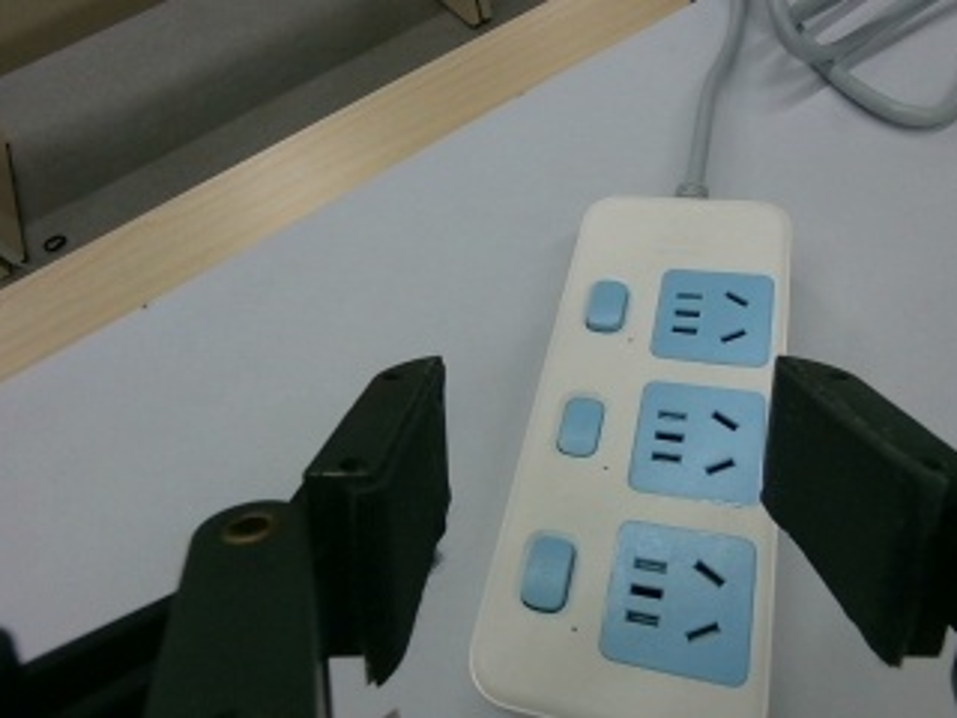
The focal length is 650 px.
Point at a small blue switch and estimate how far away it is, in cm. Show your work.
Position in the image: (548, 560)
Endpoints: (539, 611), (556, 535)
Span in the image = sqrt((556 - 539)^2 + (611 - 535)^2) = 78 px
Actual span: about 1.9 cm
Depth = focal length * actual span / span in the image = 650 * 1.9 / 78 = 15.8 cm
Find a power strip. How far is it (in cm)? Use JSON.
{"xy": [623, 620], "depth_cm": 15.6}
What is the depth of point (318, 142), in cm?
37.4
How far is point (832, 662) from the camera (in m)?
0.171
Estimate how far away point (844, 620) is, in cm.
17.6
